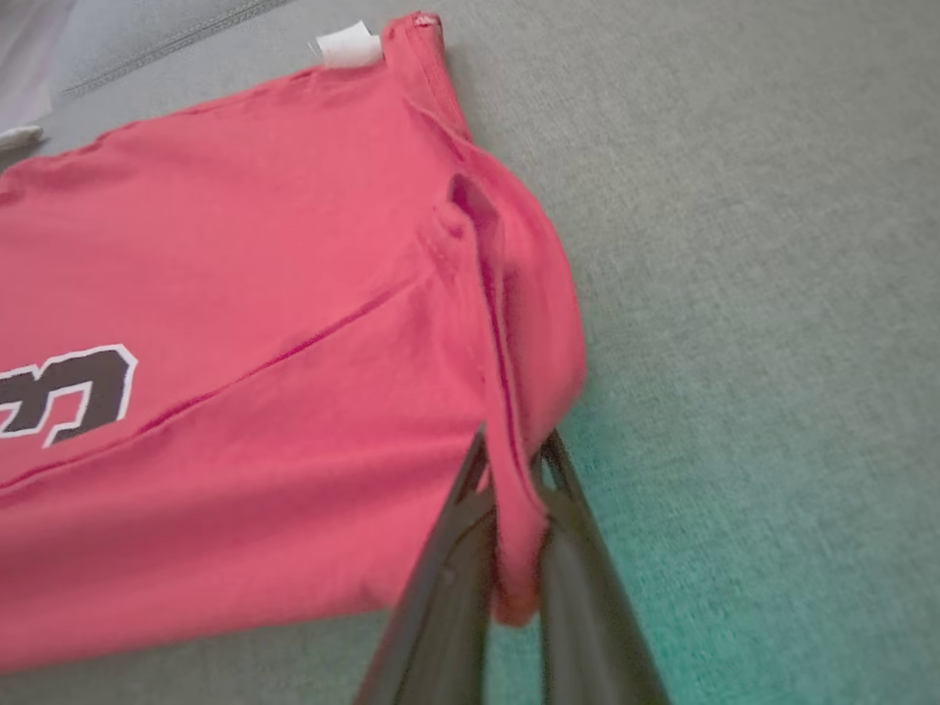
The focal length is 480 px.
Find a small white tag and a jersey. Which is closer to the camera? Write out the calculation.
Small white tag: at (349, 47), depth ≈ 20.8 cm
Jersey: at (225, 246), depth ≈ 17.5 cm
Comparison: 17.5 < 20.8
Closer: jersey
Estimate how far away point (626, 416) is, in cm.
12.9
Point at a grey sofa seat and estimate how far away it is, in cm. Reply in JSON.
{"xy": [863, 294], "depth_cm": 13.4}
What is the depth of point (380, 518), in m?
0.121
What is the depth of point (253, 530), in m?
0.124
